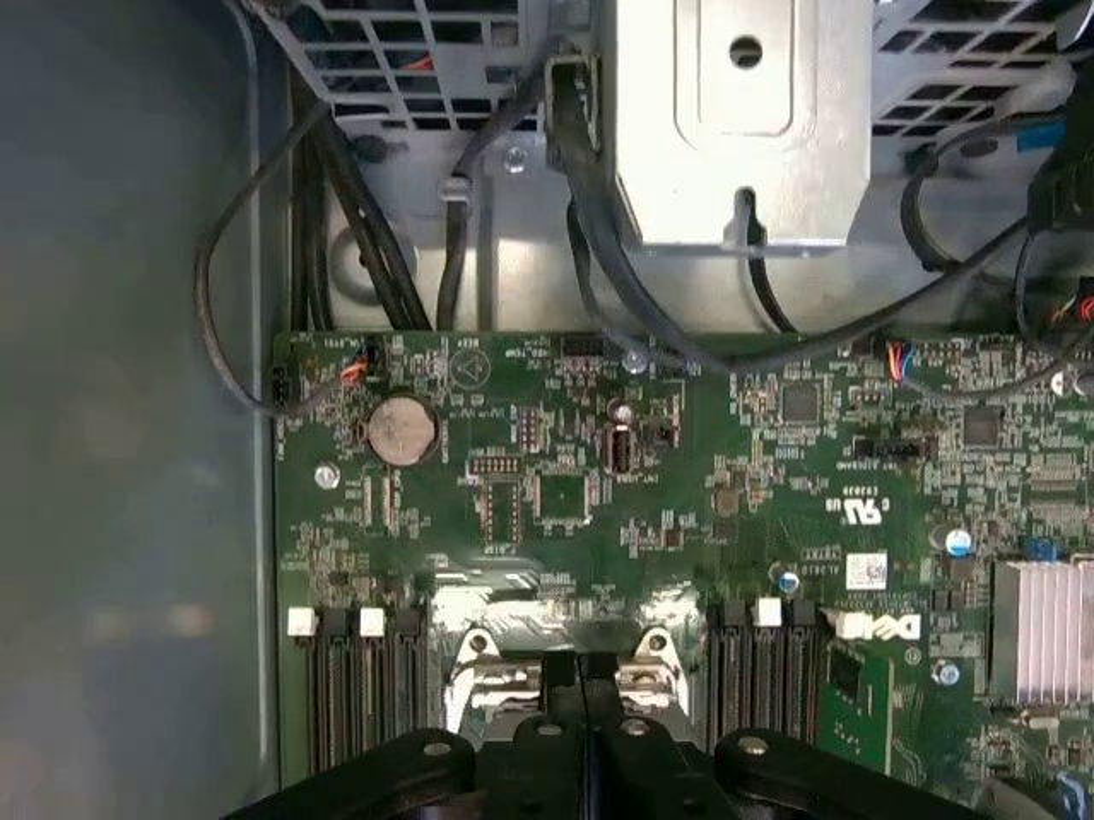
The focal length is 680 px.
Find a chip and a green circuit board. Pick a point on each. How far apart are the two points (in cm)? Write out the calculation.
Chip: pixel (799, 397), depth ≈ 21.0 cm
Green circuit board: pixel (530, 491), depth ≈ 20.9 cm
Difference in the image plane ≈ 8.8 cm
Depth difference = 21.0 - 20.9 = 0.1 cm
Straight-line distance = √(difference in the image plane² + depth difference²) = √(8.8² + 0.1²) = 8.8 cm
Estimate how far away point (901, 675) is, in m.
0.214
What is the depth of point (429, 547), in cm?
20.9
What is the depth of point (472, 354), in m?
0.208
